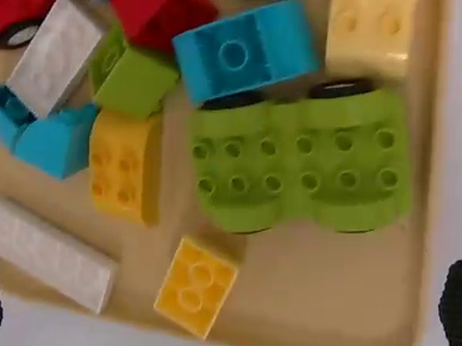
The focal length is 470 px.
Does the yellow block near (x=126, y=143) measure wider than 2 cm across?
yes
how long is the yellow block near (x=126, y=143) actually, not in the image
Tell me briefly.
Approximately 5.1 cm.
